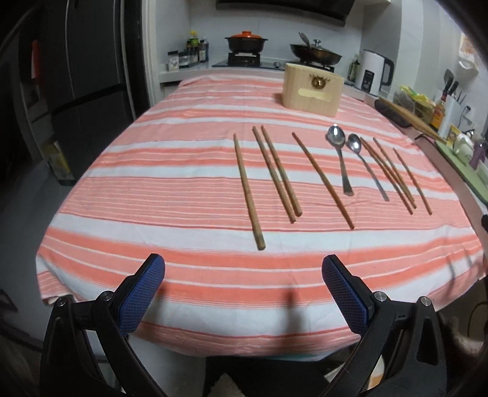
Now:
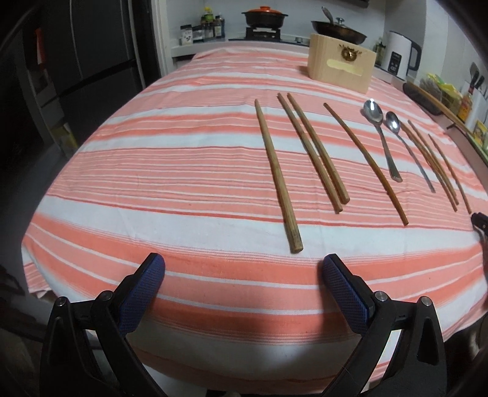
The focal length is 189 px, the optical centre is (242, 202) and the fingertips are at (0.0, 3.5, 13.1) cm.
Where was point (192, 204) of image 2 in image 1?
[189, 220]
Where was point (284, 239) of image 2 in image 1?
[253, 241]
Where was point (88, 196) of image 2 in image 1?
[104, 215]
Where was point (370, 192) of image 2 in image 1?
[322, 206]
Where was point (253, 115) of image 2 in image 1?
[232, 149]
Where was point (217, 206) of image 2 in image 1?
[207, 221]
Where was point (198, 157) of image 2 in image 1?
[191, 186]
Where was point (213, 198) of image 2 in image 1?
[204, 216]
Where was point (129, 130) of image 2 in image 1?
[132, 160]
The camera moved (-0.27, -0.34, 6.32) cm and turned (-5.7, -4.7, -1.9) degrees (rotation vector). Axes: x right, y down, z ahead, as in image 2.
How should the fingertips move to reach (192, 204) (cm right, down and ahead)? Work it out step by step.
In image 1: (189, 220)
Lens distortion: small
Without the rotation = (189, 220) rotated by (5.7, 4.7, 1.9) degrees = (205, 200)
Parallax in x = 205 - 192 = 13 px
Pixels from centre = 205 - 242 = -37 px
Depth = (focal length × move right - pixels from centre × move ahead) / parallax = (189 × (-0.27) - (-37) × 6.32) / 13 = (-51.03 - (-233.84)) / 13 = 182.81 / 13 = 14.1 cm
Right of the camera = (x - centre x) × depth / focal length = (192 - 242) × 14.1 / 189 = -3.7 cm
Down from the camera = (y - centre y) × depth / focal length = (204 - 202) × 14.1 / 189 = 0.1 cm
From the fingertips = (right, down, depth) - fingertips = (-3.7, 0.1, 14.1) - (0.0, 3.5, 13.1) = (-3.7, -3.4, 1.0) cm
Between the fingers? no
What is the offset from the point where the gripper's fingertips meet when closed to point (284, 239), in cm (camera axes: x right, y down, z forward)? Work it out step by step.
In image 1: (253, 241)
Lens distortion: small
Without the rotation = (253, 241) rotated by (5.7, 4.7, 1.9) degrees = (267, 223)
Parallax in x = 267 - 284 = -17 px
Pixels from centre = 267 - 242 = 25 px
Depth = (focal length × move right - pixels from centre × move ahead) / parallax = (189 × (-0.27) - 25 × 6.32) / (-17) = (-51.03 - 158) / (-17) = -209.03 / (-17) = 12.3 cm
Right of the camera = (x - centre x) × depth / focal length = (284 - 242) × 12.3 / 189 = 2.7 cm
Down from the camera = (y - centre y) × depth / focal length = (239 - 202) × 12.3 / 189 = 2.4 cm
From the fingertips = (right, down, depth) - fingertips = (2.7, 2.4, 12.3) - (0.0, 3.5, 13.1) = (2.7, -1.1, -0.8) cm
Between the fingers? maybe
